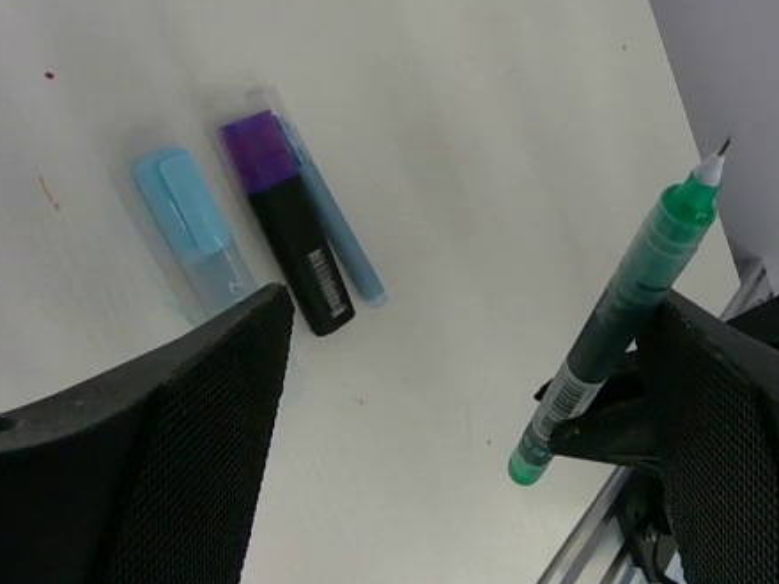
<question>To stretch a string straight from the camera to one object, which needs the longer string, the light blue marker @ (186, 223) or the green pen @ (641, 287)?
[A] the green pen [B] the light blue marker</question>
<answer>[B]</answer>
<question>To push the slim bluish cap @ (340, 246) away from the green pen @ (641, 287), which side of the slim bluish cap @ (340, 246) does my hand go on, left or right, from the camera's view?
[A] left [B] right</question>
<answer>[B]</answer>
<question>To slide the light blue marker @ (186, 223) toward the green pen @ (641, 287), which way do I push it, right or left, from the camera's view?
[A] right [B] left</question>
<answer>[A]</answer>
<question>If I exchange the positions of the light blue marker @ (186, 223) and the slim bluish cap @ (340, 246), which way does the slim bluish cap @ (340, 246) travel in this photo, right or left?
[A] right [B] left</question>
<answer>[B]</answer>
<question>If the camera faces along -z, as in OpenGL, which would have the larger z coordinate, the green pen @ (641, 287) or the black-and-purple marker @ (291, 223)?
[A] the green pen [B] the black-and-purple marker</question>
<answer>[A]</answer>
